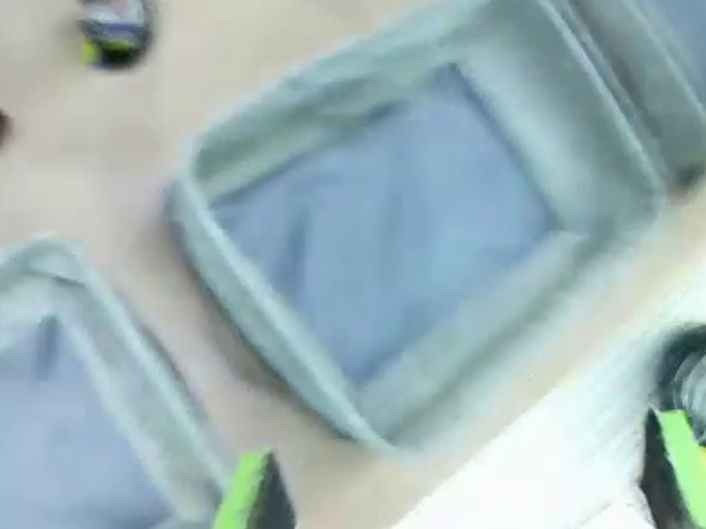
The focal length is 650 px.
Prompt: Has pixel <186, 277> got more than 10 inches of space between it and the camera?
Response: yes

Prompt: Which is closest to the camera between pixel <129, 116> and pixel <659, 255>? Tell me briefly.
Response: Going with pixel <129, 116>.

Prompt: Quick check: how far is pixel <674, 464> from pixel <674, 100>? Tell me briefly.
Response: 18.0 inches or so.

